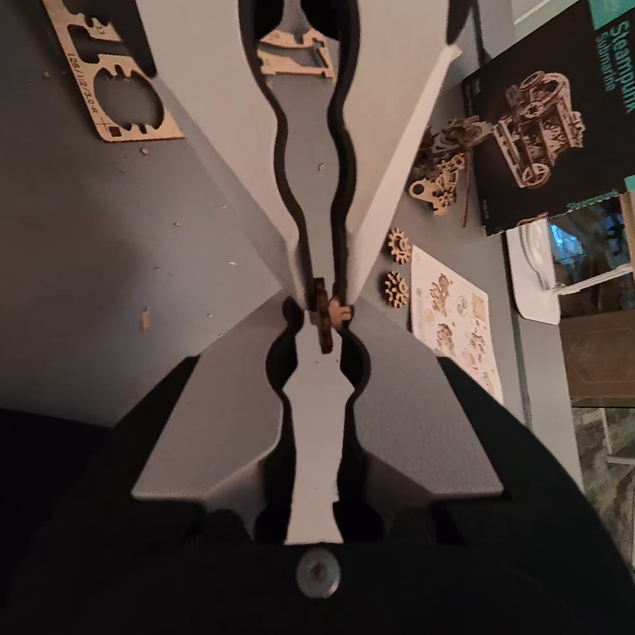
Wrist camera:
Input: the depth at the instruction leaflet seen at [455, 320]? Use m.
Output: 0.34 m
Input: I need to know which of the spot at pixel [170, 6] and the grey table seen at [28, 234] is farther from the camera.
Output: the grey table seen at [28, 234]
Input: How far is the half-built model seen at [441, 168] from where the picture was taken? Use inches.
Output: 12 in
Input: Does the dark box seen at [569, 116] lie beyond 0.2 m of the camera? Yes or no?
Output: yes
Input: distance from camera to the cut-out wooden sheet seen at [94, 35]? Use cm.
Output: 16 cm
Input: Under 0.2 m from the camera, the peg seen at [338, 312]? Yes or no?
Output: yes
